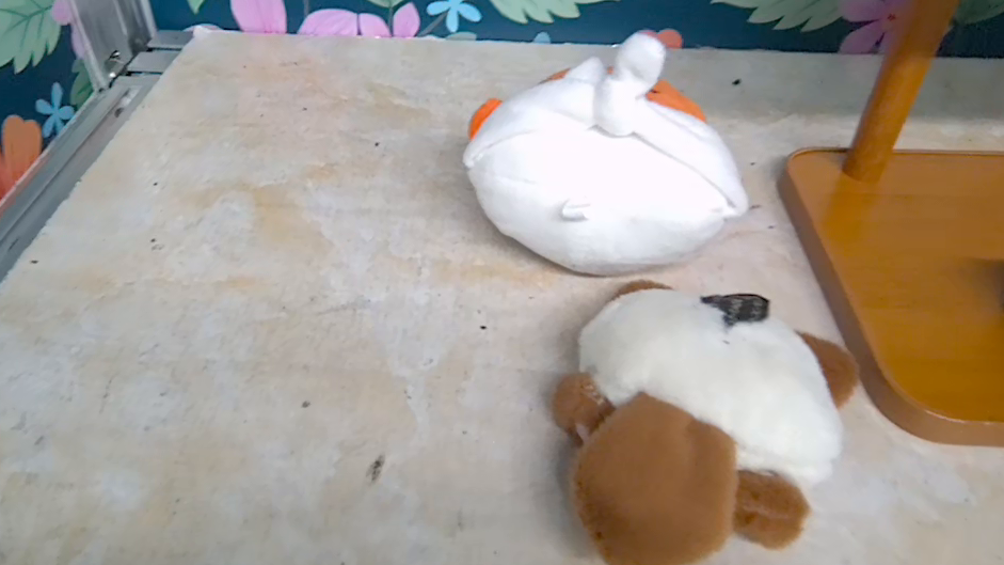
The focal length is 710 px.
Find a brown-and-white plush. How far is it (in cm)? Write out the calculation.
Position in the image: (699, 401)
Edge pixels: (684, 293), (735, 532)
Size in pixels = sqrt((735 - 684)^2 + (532 - 293)^2) = 244 px
Actual size: about 6.9 cm
Distance from the camera = focal length * actual size / size in pixels = 710 * 6.9 / 244 = 20.1 cm
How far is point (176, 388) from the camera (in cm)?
25.2
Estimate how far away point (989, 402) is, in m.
0.227
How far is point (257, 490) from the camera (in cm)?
22.2
